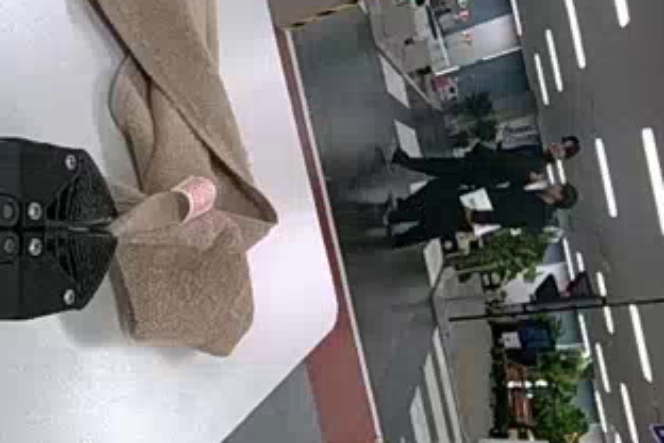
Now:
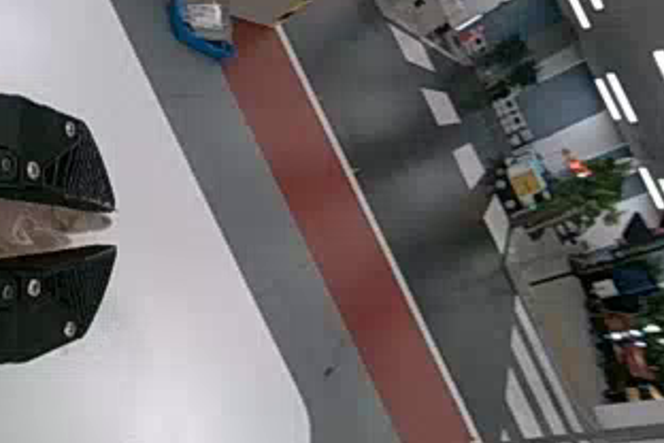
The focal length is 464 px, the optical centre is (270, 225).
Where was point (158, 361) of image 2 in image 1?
[285, 242]
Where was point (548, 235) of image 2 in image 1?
[473, 280]
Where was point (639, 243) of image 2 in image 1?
[546, 301]
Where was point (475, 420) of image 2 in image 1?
[382, 423]
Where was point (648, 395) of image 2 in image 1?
[524, 436]
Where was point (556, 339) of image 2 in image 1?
[461, 374]
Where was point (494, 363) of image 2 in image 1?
[407, 379]
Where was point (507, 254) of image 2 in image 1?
[436, 289]
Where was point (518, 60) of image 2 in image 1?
[482, 117]
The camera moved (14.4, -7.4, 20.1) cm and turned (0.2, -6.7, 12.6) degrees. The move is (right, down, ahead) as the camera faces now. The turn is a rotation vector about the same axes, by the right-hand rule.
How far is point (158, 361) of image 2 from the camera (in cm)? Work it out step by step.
Same point in image 1: (285, 242)
Lens distortion: small
Without the rotation = (285, 242) rotated by (-0.2, 6.7, -12.6) degrees = (343, 234)
Shift in x = 343 − 158 = 185 px
Pixels from centre = 343 − 270 = 73 px
Depth = (focal length × move right − pixels from centre × move ahead) ÷ shift = (464 × 14.4 − 73 × 20.1) ÷ 185 = (6681.6 − 1467.3) ÷ 185 = 5214.3 ÷ 185 = 28.2 cm
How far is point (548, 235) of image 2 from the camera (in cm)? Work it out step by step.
Same point in image 1: (473, 280)
Lens distortion: small
Without the rotation = (473, 280) rotated by (-0.2, 6.7, -12.6) degrees = (549, 230)
Shift in y = 230 − 235 = -5 px, too small to triangulate
Estimated depth ≈ 831.3 cm
